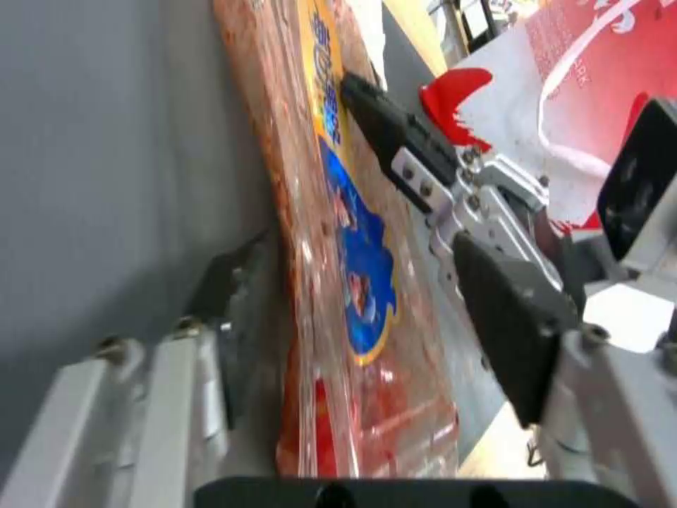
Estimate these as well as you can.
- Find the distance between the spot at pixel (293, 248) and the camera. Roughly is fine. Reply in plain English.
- 11 centimetres, roughly.
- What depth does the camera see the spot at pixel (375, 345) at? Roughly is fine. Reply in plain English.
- About 13 centimetres.
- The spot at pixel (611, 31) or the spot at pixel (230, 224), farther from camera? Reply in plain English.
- That would be the spot at pixel (611, 31).
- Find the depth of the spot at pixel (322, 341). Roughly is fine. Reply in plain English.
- Approximately 11 centimetres.
